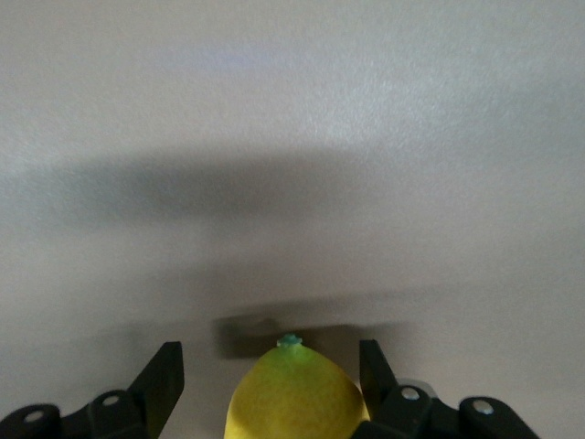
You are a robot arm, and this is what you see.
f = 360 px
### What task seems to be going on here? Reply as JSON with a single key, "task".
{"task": "grasping a yellow fruit-like object"}

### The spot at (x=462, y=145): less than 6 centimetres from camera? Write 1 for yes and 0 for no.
0

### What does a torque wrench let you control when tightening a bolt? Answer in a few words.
The amount of turning force

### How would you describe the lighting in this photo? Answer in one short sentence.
The lighting is dim and uneven, with soft shadows across the pale surface.

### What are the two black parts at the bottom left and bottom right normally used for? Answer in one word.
Gripping

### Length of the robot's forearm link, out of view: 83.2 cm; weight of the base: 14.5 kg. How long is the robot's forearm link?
83.2 cm

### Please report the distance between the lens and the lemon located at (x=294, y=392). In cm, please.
Roughly 12.8 centimetres.

